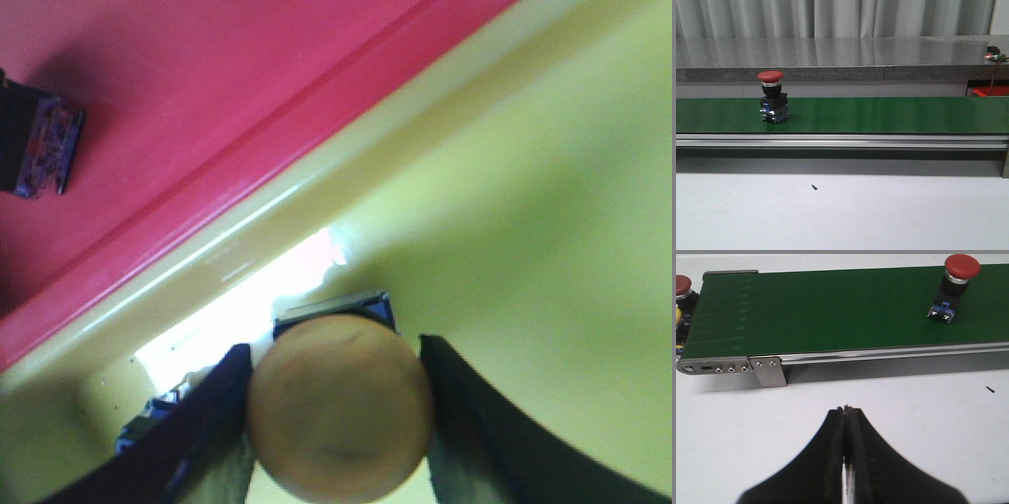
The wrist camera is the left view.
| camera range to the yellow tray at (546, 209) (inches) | 7.0 |
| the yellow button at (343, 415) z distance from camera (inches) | 3.7 |
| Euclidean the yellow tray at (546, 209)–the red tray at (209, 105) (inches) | 5.0 |
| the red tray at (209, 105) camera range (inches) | 7.5 |
